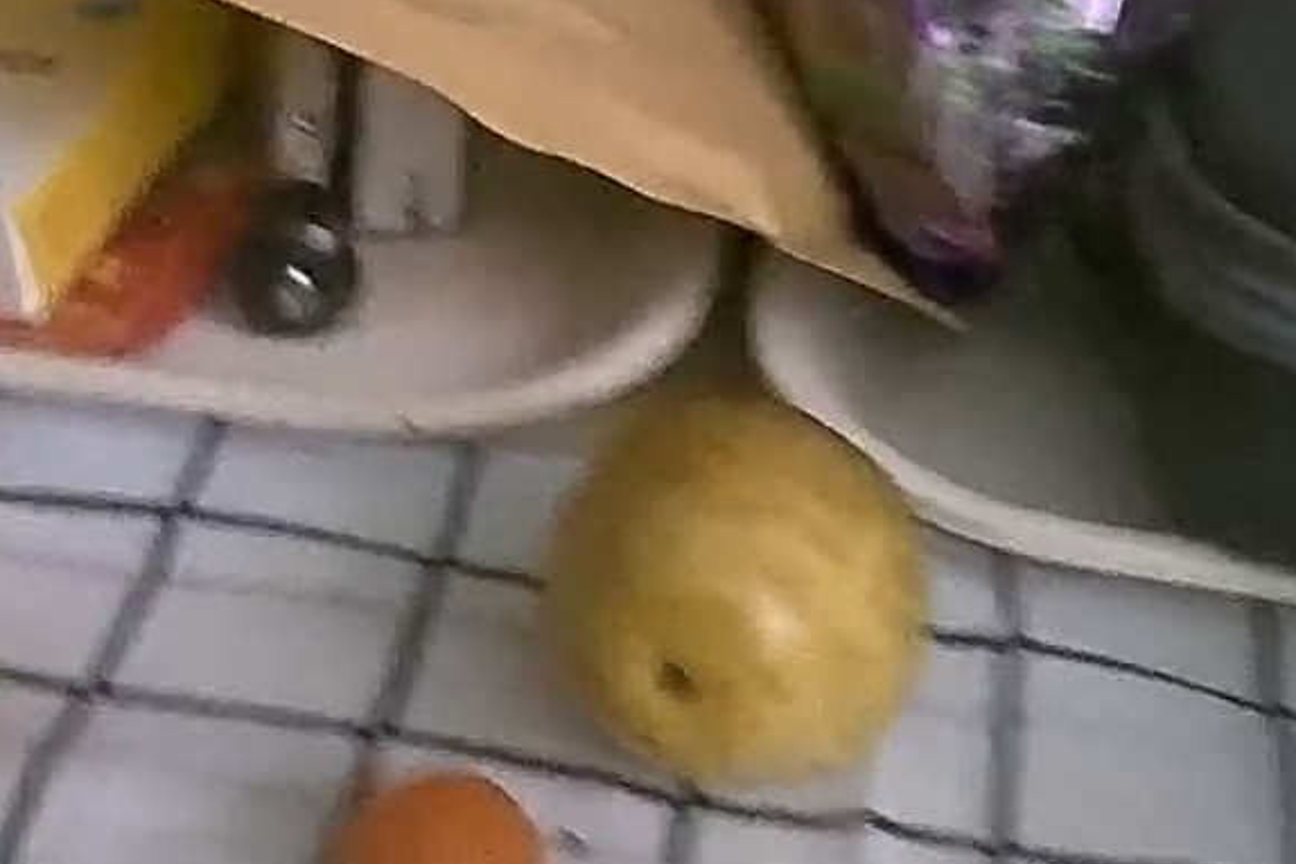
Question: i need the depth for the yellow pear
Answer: ~21.5 centimeters.

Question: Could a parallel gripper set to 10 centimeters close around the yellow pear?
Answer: Yes.

